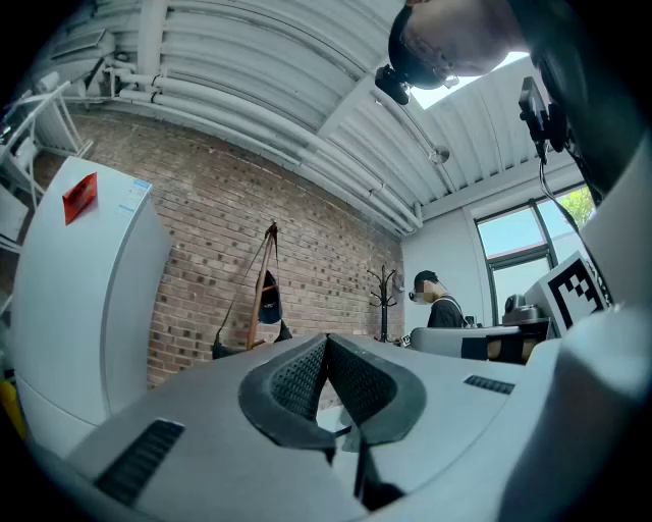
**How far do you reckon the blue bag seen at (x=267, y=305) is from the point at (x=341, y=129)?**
It comes to 1.66m.

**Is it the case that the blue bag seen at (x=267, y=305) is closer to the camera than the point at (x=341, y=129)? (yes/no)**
yes

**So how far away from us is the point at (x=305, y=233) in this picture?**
1.34m or so.

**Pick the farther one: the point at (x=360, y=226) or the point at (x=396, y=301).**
The point at (x=360, y=226), by depth.

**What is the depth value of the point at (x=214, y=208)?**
Estimated at 0.94m.

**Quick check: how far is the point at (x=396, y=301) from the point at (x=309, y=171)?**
My estimate is 1.44m.

